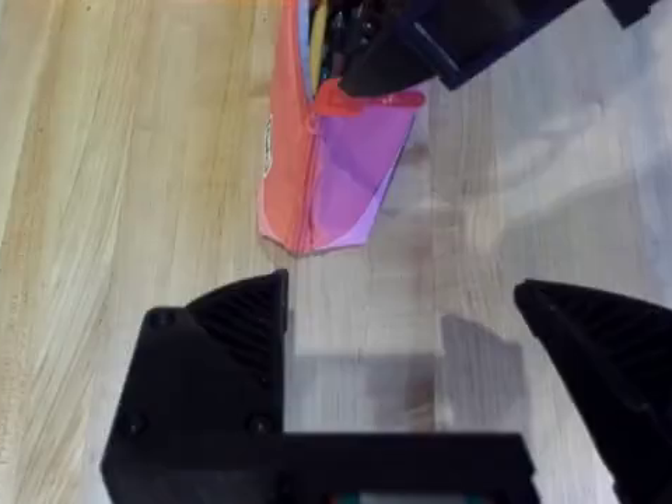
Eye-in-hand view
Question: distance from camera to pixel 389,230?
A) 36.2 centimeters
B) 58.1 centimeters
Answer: A

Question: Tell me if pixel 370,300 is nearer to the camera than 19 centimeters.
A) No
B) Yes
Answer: A

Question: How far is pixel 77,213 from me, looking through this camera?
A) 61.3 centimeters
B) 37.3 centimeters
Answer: B

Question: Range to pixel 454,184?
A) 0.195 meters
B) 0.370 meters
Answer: B

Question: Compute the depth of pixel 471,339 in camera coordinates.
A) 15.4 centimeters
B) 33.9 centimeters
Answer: B

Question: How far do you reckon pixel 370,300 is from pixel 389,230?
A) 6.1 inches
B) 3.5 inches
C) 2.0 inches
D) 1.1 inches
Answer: C

